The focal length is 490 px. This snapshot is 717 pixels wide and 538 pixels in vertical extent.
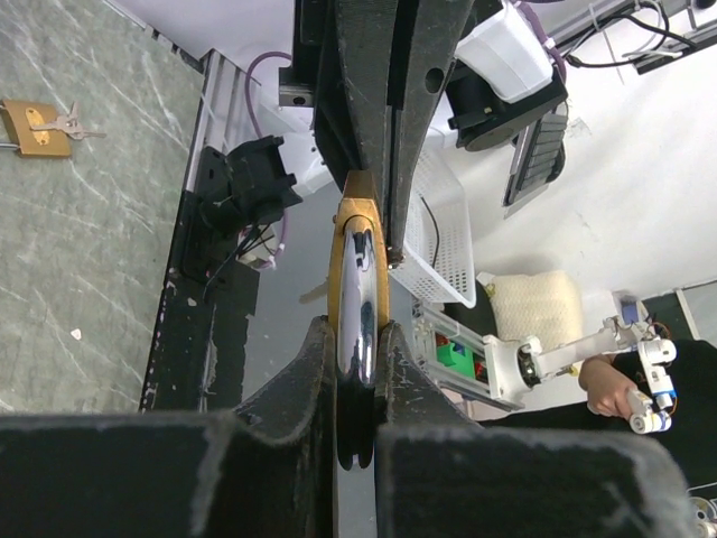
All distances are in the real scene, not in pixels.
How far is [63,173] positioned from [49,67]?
0.126 meters

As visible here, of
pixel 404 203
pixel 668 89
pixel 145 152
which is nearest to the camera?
pixel 404 203

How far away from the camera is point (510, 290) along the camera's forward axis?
1.686 meters

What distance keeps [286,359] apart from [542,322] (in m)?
1.168

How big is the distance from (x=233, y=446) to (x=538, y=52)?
1.506 feet

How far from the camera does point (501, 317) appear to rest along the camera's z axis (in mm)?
1664

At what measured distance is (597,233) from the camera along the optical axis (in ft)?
5.386

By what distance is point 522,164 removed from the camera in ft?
2.422

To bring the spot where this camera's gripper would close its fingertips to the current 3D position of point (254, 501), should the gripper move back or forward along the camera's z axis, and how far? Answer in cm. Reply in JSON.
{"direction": "back", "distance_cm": 10.9}

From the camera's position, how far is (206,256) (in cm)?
60.7

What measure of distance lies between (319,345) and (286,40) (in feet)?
2.428

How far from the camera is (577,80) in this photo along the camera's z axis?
1018mm

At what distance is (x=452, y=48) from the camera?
18.4 cm

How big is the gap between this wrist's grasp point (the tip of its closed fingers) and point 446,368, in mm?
885

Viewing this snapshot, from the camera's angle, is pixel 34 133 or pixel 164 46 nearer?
pixel 34 133

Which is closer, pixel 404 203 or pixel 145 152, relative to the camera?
pixel 404 203

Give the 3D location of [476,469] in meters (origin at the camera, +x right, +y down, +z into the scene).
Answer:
(0.008, 0.013, 0.032)

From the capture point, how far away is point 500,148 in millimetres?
1157

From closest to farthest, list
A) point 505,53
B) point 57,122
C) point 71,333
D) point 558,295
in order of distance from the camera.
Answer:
1. point 505,53
2. point 71,333
3. point 57,122
4. point 558,295

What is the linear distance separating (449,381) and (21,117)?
816 mm

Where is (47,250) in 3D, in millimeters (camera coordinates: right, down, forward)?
(-294, -17, 472)

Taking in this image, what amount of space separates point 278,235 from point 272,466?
0.695 meters

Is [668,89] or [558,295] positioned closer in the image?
[668,89]

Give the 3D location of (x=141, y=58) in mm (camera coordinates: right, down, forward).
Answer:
(-282, -274, 646)

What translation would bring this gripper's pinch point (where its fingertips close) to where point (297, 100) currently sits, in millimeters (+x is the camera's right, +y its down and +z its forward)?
(-32, -100, 88)

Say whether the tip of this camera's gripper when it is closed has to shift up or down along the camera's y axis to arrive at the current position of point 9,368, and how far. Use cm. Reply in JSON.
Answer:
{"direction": "down", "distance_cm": 6.5}

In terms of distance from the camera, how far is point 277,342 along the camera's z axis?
656 mm
